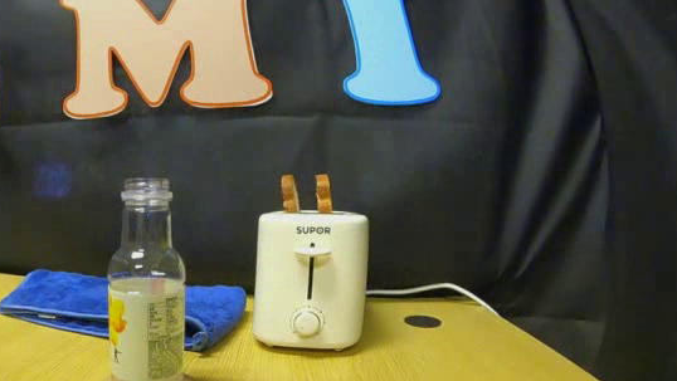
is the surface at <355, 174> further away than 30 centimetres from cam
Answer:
yes
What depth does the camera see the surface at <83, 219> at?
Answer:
I'd estimate 58.8 centimetres.
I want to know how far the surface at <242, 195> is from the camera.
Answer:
The surface at <242, 195> sits about 61.7 centimetres away.
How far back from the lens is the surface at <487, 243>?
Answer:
About 66.3 centimetres from the camera.
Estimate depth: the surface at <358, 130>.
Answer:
Its depth is about 63.5 centimetres.
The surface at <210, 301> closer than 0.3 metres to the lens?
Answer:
no
